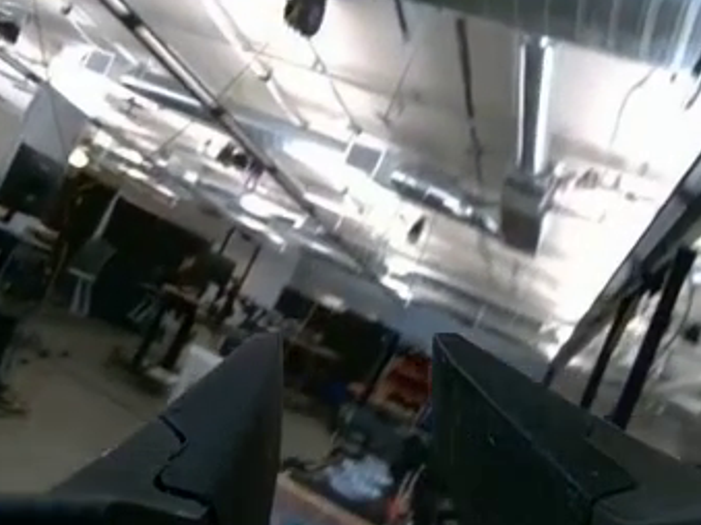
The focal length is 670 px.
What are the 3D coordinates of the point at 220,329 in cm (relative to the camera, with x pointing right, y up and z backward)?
(-106.4, -54.4, -540.4)

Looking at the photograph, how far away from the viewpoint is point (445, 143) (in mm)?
4633

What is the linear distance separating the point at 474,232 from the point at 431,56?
2043mm

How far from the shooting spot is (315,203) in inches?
210.80

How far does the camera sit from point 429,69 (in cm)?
380.8

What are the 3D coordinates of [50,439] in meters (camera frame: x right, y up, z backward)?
(-1.762, -1.038, -3.830)

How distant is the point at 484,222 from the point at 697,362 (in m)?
1.87

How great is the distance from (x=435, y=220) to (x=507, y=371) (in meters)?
5.41

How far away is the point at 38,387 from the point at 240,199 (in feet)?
6.96

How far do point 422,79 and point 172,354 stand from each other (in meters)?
2.96

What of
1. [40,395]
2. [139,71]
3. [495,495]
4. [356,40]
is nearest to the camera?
[495,495]

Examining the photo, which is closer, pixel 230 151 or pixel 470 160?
pixel 470 160

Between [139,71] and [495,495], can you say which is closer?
[495,495]

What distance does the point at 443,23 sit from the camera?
3342mm

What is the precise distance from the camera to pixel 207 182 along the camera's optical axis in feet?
18.00

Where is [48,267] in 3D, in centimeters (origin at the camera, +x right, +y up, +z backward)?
(-239.5, -4.1, -515.1)

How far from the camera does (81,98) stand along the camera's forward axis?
16.929 ft

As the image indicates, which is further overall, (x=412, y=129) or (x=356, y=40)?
(x=412, y=129)

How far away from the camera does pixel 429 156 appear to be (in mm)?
4920

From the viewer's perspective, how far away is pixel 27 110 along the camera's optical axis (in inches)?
180.21

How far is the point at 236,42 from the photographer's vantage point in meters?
4.31

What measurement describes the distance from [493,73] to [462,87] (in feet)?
0.88

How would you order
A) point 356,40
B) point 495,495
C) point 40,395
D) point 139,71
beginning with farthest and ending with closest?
point 139,71 → point 40,395 → point 356,40 → point 495,495
